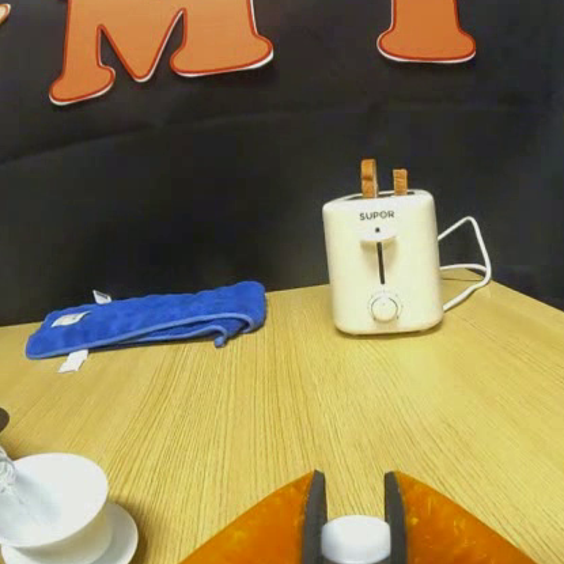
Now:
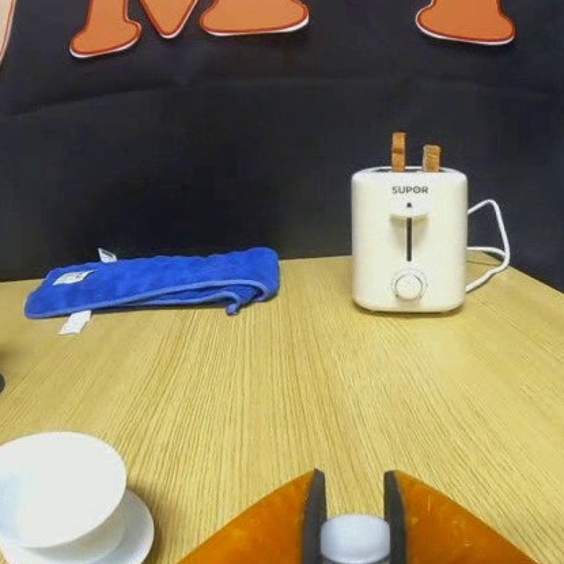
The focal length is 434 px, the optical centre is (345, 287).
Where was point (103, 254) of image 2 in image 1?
[98, 296]
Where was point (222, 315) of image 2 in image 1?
[210, 348]
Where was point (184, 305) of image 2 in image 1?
[174, 340]
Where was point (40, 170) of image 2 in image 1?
[31, 216]
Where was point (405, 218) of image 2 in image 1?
[375, 242]
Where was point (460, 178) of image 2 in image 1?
[426, 199]
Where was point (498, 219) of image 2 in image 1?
[477, 235]
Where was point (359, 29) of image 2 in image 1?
[324, 58]
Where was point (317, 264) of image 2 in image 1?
[302, 294]
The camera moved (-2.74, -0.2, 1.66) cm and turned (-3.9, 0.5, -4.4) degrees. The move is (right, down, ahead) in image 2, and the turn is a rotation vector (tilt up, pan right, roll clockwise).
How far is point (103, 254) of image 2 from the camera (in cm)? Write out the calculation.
In image 1: (98, 296)
Lens distortion: too large to triangulate
Estimated depth ≈ 64.6 cm
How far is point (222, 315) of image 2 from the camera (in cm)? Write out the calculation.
In image 1: (210, 348)
Lens distortion: too large to triangulate
Estimated depth ≈ 48.8 cm
